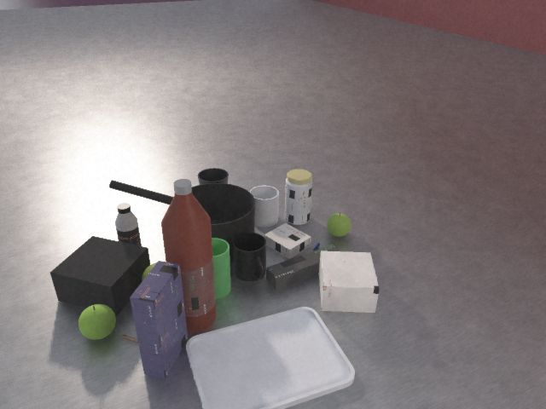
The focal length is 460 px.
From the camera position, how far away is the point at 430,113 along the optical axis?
2.038 meters

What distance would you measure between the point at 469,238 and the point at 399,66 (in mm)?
1807

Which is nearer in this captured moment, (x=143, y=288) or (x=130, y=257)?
(x=143, y=288)

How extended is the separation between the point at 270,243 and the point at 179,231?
39.2 centimetres

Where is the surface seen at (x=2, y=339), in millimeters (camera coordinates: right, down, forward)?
(-520, 260, 891)

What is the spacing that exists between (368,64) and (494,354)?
221.1 centimetres

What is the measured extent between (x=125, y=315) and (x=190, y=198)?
32.5cm

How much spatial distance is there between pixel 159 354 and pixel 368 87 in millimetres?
1921

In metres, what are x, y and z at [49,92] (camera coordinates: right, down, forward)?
(-1.070, -0.536, 2.211)

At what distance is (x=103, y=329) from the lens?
868 mm

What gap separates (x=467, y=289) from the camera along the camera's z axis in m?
1.038

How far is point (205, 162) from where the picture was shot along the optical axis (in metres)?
1.579

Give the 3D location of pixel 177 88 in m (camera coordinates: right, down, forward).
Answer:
(-0.473, -0.579, 2.303)

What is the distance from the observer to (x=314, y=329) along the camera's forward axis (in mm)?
923

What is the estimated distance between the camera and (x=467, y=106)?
7.009 ft

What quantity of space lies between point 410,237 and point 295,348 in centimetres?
49.6

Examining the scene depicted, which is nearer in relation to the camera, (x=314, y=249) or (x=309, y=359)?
(x=309, y=359)

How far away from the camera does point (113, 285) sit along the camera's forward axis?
0.918 metres

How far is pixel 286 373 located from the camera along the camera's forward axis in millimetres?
830

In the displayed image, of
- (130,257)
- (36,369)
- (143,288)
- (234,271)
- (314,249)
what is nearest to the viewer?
(143,288)

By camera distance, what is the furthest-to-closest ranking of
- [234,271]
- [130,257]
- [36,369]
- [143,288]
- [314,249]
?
[314,249] → [234,271] → [130,257] → [36,369] → [143,288]

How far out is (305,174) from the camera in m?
1.207
